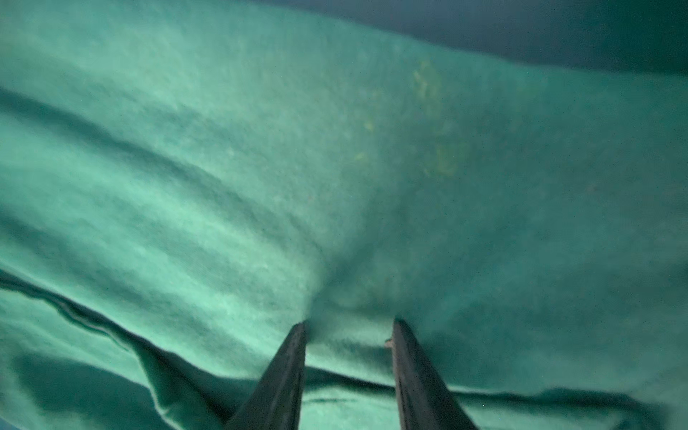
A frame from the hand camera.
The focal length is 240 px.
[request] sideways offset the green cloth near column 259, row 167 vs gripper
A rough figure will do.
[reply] left by 3 cm
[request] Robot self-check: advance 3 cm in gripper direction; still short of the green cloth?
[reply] no
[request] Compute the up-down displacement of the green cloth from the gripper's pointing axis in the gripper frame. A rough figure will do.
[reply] up by 6 cm
